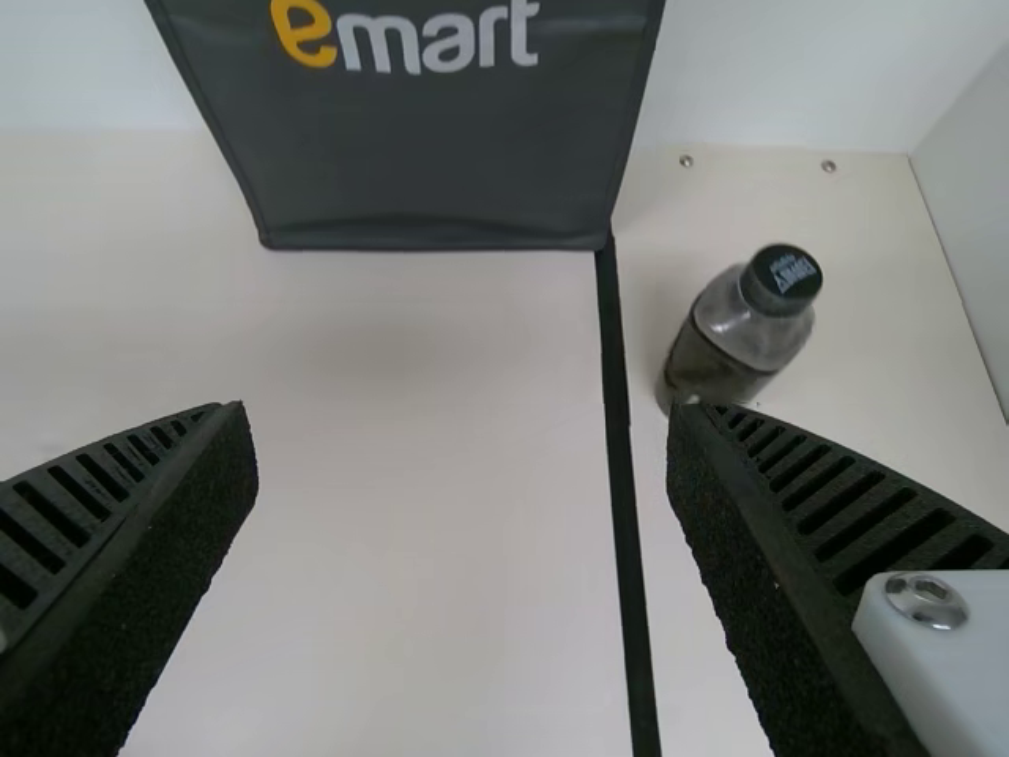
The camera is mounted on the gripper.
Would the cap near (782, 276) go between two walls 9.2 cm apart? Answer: yes
